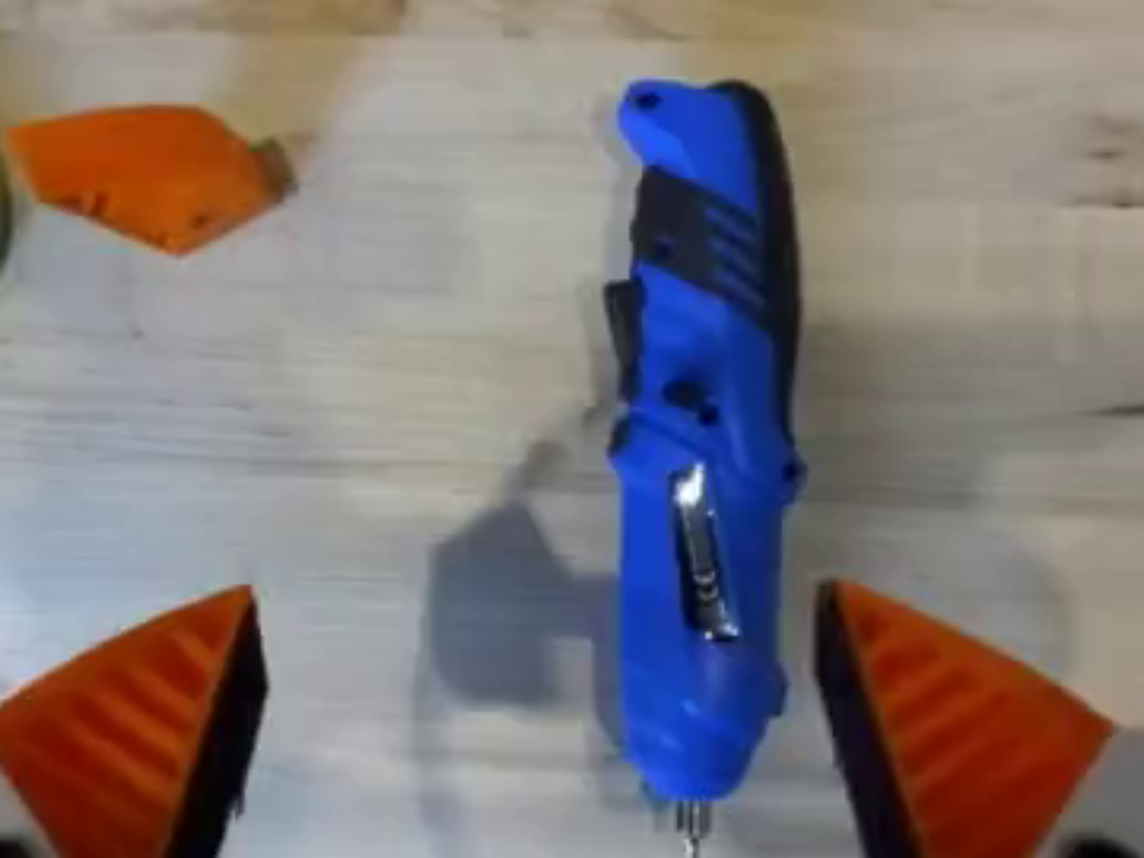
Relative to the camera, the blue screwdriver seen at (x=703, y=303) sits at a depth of 31.9 centimeters.
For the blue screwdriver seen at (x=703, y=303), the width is 5.2 centimeters.
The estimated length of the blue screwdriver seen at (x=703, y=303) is 22.1 centimeters.
